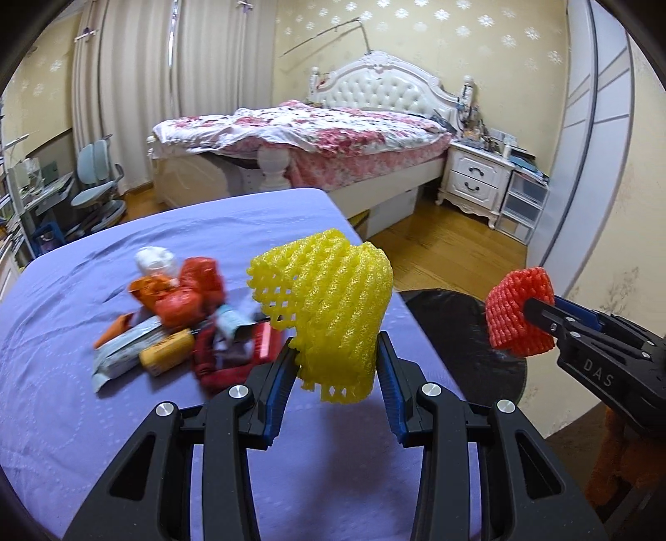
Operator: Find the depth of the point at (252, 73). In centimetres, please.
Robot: 227.8 cm
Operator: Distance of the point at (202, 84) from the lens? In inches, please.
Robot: 75.6 in
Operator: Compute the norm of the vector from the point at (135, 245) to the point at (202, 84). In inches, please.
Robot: 114.2 in
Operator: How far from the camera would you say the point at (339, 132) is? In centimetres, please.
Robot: 83.2 cm
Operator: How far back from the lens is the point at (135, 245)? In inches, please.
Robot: 12.1 in
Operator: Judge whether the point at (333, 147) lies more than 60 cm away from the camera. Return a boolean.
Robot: true
